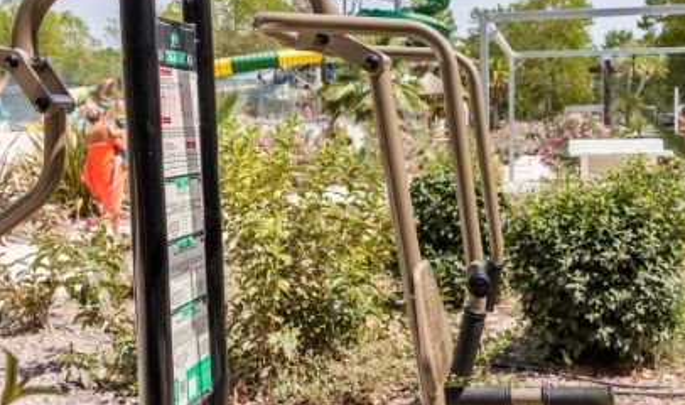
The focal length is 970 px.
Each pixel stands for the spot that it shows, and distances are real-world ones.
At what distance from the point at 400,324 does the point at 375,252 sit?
16.4 inches

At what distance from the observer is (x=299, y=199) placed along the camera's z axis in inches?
196

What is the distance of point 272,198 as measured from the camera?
4978 mm

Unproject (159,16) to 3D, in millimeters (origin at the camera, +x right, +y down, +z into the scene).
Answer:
(-481, -491, 2610)

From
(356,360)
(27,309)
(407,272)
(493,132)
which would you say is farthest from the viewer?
(493,132)

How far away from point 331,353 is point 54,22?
2251 inches

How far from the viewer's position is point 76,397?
15.8ft

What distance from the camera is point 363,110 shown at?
23300mm

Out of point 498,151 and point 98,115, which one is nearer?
point 98,115

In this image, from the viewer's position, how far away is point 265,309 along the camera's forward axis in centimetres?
465

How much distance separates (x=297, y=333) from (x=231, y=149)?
3.95 feet

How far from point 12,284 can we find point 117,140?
2711mm

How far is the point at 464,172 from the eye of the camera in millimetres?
2595

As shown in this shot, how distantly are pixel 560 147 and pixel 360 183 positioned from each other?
10.9 m

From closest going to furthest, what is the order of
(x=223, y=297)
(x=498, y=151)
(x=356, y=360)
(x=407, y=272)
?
(x=407, y=272), (x=223, y=297), (x=356, y=360), (x=498, y=151)

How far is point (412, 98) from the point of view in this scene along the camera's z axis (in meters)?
24.5

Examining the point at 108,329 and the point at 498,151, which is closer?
the point at 108,329

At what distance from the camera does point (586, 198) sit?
17.0 ft

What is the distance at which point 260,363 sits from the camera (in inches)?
184

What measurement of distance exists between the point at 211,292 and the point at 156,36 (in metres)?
0.83

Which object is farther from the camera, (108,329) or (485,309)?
(108,329)

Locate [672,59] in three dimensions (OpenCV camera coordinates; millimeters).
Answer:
(8175, -3540, 23686)

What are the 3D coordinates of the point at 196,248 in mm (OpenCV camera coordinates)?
(-419, 134, 2822)
